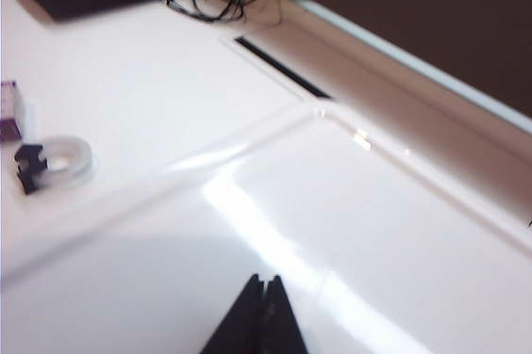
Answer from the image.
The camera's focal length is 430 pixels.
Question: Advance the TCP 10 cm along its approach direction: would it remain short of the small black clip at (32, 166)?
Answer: Yes

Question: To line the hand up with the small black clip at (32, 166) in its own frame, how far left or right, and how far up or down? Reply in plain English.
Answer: You'd move 19.6 cm left and 10.8 cm down.

